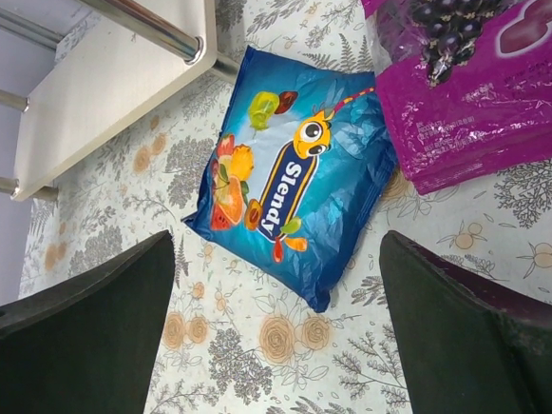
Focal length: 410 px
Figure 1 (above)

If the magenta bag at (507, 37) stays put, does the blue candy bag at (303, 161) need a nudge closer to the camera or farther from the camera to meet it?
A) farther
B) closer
B
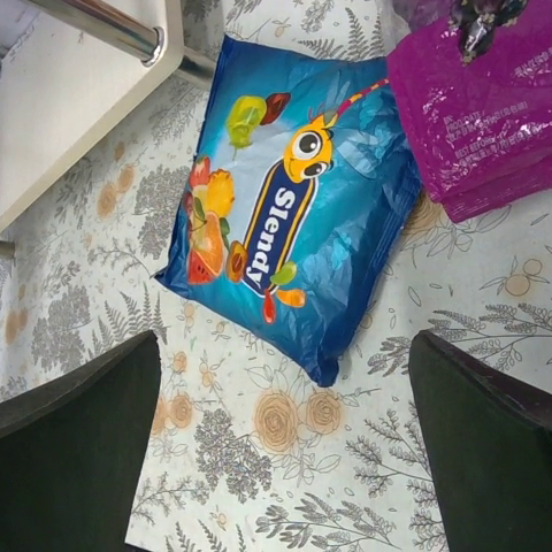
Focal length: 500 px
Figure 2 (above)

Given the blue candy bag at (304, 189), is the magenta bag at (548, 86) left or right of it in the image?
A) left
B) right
B
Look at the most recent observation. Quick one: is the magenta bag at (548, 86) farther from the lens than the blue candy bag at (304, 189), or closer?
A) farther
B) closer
B
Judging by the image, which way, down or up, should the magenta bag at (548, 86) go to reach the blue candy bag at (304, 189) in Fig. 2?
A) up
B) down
B
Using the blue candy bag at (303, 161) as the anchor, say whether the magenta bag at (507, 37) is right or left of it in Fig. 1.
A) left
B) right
B
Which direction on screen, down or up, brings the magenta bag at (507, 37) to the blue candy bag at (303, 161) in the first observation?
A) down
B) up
A
